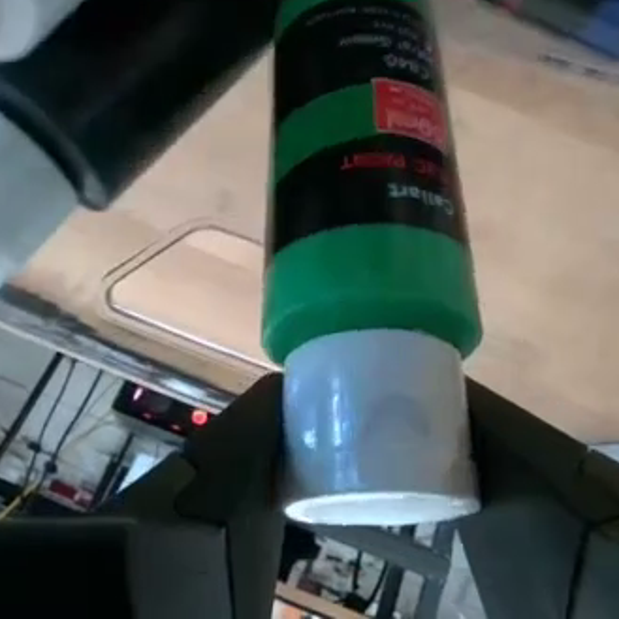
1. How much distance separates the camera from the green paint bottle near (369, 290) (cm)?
8.3 cm
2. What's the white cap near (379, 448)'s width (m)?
0.025 m
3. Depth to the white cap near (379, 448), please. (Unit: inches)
3.0 in
